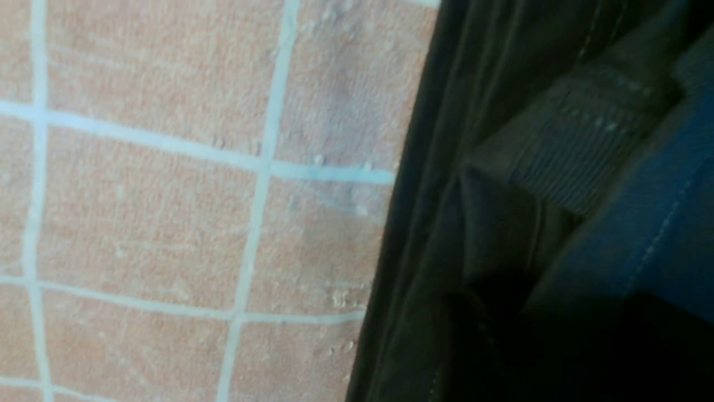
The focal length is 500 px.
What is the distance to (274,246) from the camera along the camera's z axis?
0.413 ft

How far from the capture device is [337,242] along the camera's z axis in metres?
0.127

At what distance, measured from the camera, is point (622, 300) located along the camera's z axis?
0.330 feet

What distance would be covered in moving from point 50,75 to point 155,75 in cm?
2.1

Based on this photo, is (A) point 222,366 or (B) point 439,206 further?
(A) point 222,366

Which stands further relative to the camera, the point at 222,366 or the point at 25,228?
the point at 222,366

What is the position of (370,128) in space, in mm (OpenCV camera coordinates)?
(3, -18, 116)

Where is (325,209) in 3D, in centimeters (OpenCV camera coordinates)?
(-0.8, 0.0, 12.3)

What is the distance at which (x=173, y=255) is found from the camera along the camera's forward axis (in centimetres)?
12.5

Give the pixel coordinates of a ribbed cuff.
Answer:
(563, 144)

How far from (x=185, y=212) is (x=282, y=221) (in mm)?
23

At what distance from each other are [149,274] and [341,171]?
5.5 centimetres

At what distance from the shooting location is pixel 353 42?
0.107 metres

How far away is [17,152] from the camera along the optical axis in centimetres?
11.1

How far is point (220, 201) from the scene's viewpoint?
0.120m

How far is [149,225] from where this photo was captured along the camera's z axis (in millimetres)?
121

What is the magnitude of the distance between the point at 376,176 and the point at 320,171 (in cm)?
1.4

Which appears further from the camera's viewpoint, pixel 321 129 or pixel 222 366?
pixel 222 366
